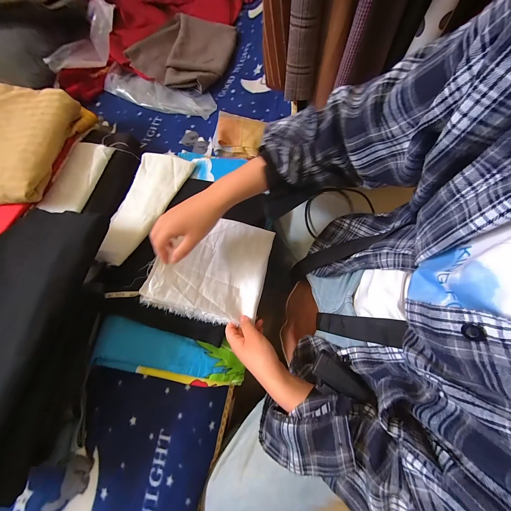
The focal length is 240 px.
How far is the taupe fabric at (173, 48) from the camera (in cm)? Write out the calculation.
Edges: (125, 49), (223, 74)
Actual size ≈ 30.4 cm
Size in the image = √((223 − 125)² + (74 − 49)²) = 101 px
Depth = focal length × actual size / size in the image = 240 × 30.4 / 101 = 72.2 cm
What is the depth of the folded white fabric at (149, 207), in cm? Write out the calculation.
Edges: (172, 154), (116, 265)
Actual size ≈ 26.7 cm
Size in the image = √((172 − 116)² + (265 − 154)²) = 124 px
Depth = focal length × actual size / size in the image = 240 × 26.7 / 124 = 51.7 cm
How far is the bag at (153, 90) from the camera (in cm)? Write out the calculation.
Edges: (105, 79), (216, 110)
Actual size ≈ 32.7 cm
Size in the image = √((216 − 105)² + (110 − 79)²) = 115 px
Depth = focal length × actual size / size in the image = 240 × 32.7 / 115 = 68.2 cm
